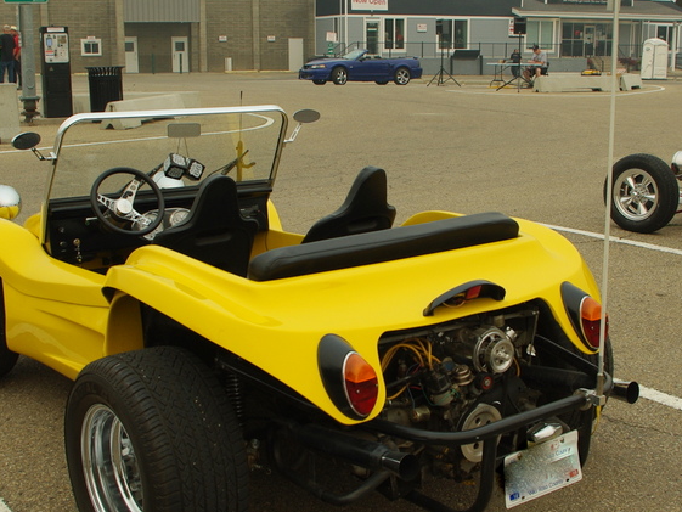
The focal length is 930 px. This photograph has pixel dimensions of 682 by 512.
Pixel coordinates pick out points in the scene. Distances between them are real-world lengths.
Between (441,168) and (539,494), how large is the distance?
9.42m

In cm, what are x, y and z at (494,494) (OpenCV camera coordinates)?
(58, 91, 359)

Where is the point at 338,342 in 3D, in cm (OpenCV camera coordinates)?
(-1, 25, 275)

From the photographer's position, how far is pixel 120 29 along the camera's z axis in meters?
49.5

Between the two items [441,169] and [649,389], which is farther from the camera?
[441,169]

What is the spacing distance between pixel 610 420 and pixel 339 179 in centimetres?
729

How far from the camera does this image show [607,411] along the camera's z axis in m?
4.31

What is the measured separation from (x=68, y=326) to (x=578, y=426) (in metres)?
2.04

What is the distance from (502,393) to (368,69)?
1223 inches

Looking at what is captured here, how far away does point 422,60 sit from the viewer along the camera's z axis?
45.9 m

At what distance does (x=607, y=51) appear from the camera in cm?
5493

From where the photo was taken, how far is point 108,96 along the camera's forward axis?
17.3 m

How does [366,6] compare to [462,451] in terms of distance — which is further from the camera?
[366,6]

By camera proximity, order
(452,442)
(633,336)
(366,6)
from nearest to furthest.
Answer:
1. (452,442)
2. (633,336)
3. (366,6)

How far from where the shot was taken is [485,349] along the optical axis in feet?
9.84

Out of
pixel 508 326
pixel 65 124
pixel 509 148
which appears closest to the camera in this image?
pixel 508 326

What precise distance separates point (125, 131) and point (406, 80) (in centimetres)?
3054

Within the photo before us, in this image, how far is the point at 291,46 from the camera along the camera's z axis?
5386cm

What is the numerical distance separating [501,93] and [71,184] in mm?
25565

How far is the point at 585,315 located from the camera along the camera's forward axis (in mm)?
3303

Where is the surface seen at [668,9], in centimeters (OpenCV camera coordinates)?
(1961, -1481, 5596)

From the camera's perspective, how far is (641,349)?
5.17 meters

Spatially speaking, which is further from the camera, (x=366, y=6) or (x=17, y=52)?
(x=366, y=6)
